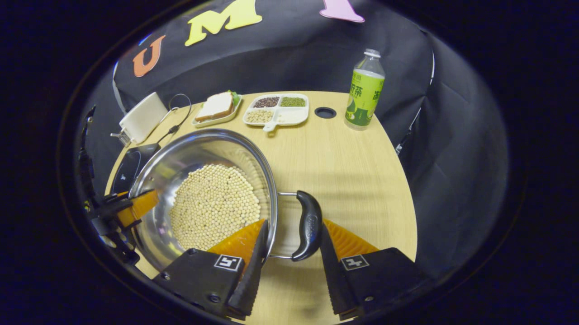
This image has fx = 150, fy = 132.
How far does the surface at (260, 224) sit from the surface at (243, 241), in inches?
About 1.4 inches.
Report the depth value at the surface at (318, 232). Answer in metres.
Roughly 0.116 metres.
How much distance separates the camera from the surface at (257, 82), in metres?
Depth: 0.515 metres.
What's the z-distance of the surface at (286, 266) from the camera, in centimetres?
The camera is 15.6 centimetres from the surface at (286, 266).
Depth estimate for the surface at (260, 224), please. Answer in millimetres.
It's 131 millimetres away.
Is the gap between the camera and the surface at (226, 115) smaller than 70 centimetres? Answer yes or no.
yes
